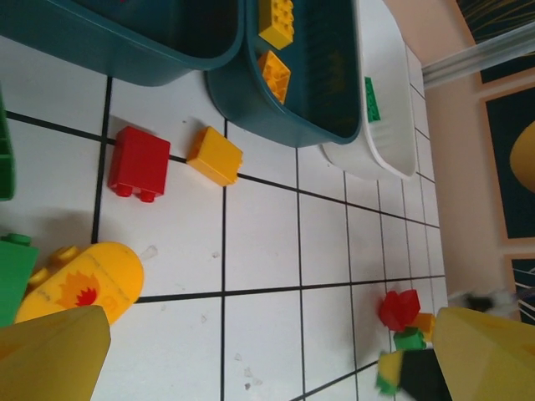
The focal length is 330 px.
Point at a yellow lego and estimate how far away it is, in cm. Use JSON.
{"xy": [214, 156], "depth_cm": 25.4}
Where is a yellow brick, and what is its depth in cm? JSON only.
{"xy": [276, 73], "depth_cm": 31.5}
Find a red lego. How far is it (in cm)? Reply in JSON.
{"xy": [138, 170], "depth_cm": 20.7}
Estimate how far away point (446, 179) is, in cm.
75.4
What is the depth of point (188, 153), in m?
0.26
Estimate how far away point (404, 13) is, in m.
0.63
